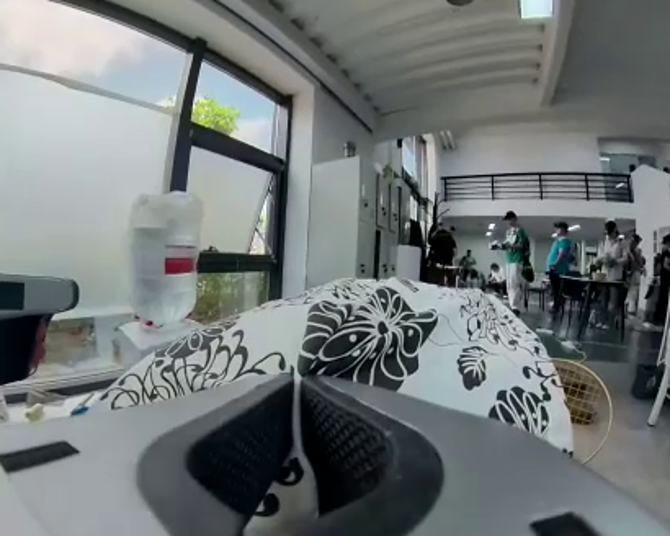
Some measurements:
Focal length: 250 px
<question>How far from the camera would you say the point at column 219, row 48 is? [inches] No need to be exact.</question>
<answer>48</answer>
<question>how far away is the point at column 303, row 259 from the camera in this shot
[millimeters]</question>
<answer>1860</answer>
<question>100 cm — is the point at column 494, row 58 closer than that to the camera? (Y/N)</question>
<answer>N</answer>
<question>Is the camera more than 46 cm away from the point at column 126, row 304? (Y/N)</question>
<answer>Y</answer>
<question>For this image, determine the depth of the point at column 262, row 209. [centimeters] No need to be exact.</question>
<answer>189</answer>
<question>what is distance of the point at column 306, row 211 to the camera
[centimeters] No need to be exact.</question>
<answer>184</answer>
